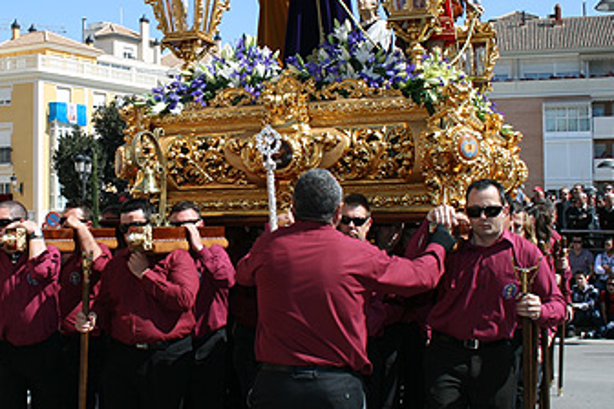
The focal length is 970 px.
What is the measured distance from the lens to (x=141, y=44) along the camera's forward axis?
2408 inches

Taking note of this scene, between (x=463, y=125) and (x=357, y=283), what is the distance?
2.71 meters

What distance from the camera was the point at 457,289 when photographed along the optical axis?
543 cm

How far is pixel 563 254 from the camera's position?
35.7 feet

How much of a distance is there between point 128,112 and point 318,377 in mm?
4254

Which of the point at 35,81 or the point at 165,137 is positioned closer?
the point at 165,137

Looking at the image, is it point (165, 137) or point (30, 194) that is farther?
point (30, 194)

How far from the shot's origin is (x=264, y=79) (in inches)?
297

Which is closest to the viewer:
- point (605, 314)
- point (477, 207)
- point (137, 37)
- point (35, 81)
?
point (477, 207)

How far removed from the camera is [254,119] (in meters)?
7.39

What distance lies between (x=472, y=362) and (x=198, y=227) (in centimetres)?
204

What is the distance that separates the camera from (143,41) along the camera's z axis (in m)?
61.2

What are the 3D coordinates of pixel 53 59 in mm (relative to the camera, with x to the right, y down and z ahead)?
(-12826, -7360, 47739)

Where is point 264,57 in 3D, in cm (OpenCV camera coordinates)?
(-34, -117, 766)

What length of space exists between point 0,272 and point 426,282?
316 centimetres

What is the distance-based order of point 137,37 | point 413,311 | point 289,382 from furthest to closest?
1. point 137,37
2. point 413,311
3. point 289,382

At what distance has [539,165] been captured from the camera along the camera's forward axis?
49144 mm

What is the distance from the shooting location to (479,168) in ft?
22.7

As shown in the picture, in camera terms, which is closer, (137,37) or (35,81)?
(35,81)

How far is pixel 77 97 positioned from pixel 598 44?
1054 inches

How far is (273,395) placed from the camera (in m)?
4.32

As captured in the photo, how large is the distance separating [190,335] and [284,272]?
2101mm

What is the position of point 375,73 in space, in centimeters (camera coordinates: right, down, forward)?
(50, -97, 718)
